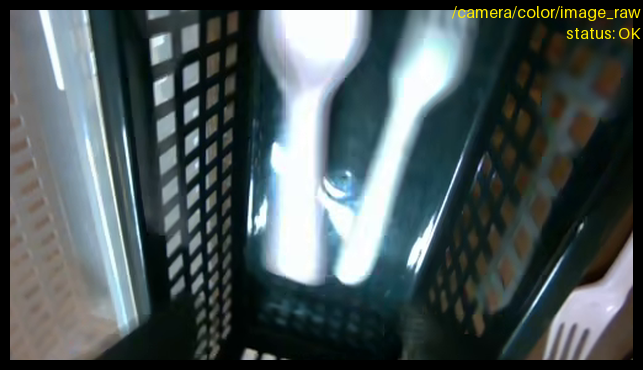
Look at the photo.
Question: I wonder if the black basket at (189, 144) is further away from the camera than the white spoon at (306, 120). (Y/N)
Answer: N

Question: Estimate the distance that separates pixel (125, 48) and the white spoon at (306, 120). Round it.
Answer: 4 inches

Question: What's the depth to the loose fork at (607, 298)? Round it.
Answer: 8 inches

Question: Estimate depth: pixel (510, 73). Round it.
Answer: 6 inches

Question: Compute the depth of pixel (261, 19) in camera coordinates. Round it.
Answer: 6 inches

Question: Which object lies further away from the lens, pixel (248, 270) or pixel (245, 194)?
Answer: pixel (248, 270)

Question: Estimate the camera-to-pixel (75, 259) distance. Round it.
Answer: 11 inches

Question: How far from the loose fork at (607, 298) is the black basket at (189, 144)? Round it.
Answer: 8 inches

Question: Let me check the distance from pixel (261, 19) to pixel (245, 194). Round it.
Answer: 3 inches

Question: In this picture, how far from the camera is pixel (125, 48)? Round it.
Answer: 4 inches

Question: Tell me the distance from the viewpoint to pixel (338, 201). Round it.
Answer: 8 inches

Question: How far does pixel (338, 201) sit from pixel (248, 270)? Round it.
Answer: 3 inches

